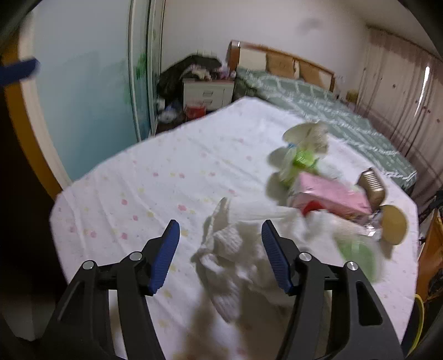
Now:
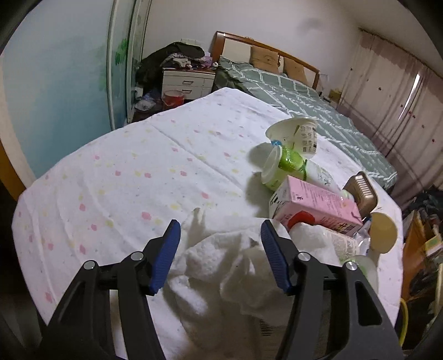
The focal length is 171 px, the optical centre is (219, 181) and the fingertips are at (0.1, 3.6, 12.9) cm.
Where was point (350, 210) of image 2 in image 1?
[359, 201]
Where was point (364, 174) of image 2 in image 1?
[374, 169]
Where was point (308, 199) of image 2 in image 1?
[318, 190]
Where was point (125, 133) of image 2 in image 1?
[158, 142]
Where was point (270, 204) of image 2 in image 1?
[287, 197]
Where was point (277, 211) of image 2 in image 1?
[293, 202]
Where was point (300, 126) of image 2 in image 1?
[312, 129]
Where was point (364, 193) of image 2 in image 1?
[373, 187]
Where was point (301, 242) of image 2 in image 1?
[313, 229]
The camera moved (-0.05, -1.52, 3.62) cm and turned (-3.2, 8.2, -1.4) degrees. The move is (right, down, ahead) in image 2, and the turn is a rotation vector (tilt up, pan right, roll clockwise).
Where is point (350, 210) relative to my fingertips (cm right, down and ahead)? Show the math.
In image 1: (359, 201)
Lens distortion: too large to triangulate
Depth by eye ≈ 16.7 cm
Right of the camera ≈ 16.6 cm
Down from the camera ≈ 3.7 cm
From the fingertips = (right, down, depth) − fingertips = (16.6, 3.7, 16.7) − (0.1, 3.6, 12.9) = (16.5, 0.1, 3.8) cm
Between the fingers? no
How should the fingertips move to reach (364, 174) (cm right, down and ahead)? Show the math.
In image 1: (374, 169)
Lens distortion: too large to triangulate
Depth by eye ≈ 21.3 cm
Right of the camera ≈ 24.7 cm
Down from the camera ≈ -1.3 cm
From the fingertips = (right, down, depth) − fingertips = (24.7, -1.3, 21.3) − (0.1, 3.6, 12.9) = (24.6, -4.9, 8.4) cm
Between the fingers? no
